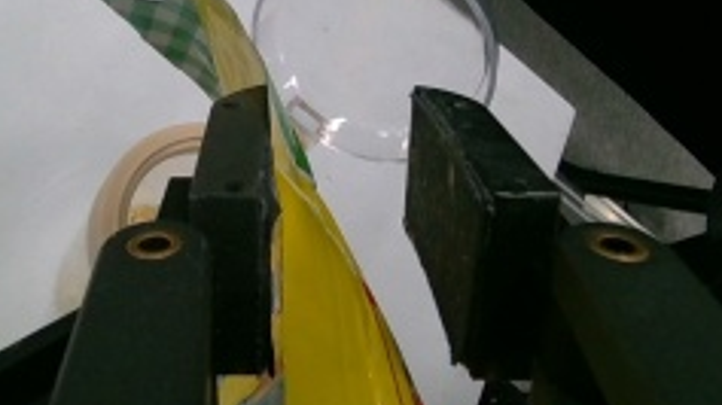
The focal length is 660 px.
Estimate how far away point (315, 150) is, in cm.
36.7
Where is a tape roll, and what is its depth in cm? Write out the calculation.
Pixel: (156, 159)
Opposite edges: (89, 244), (192, 123)
Apparent size = sqrt((192 - 89)**2 + (244 - 123)**2) = 159 px
Physical size ~ 5.4 cm
Depth = focal length * physical size / apparent size = 660 * 5.4 / 159 = 22.4 cm
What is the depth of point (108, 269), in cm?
7.0
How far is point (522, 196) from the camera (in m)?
0.078
